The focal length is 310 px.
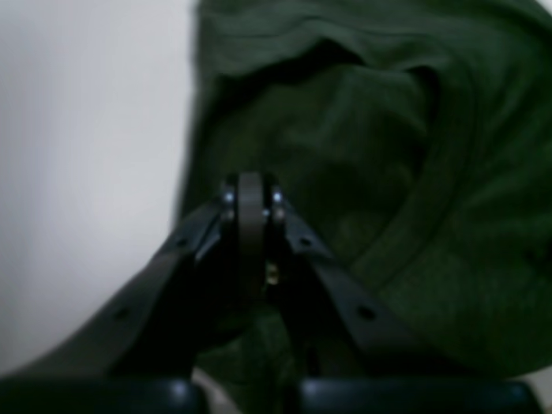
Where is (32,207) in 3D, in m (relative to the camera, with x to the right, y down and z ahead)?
(-0.152, 0.001, 0.181)

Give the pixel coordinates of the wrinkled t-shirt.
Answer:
(421, 173)

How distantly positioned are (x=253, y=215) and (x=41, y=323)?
163 millimetres

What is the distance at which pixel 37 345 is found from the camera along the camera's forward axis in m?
0.168

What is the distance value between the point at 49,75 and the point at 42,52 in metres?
0.018

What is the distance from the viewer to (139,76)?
0.648 ft

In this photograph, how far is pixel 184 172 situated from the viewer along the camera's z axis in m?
0.188

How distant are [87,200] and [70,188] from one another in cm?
1.5

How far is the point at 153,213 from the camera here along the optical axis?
18.3 cm

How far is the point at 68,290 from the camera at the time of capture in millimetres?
173

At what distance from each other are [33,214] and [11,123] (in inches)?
2.61

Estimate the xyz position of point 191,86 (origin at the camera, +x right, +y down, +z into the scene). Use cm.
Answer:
(-5.4, -7.7, 19.5)

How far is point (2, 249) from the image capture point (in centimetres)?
17.6

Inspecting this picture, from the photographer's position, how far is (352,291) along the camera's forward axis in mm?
69

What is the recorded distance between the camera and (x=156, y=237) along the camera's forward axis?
18.1 centimetres

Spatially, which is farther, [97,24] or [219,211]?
[97,24]

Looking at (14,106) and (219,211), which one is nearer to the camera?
(219,211)
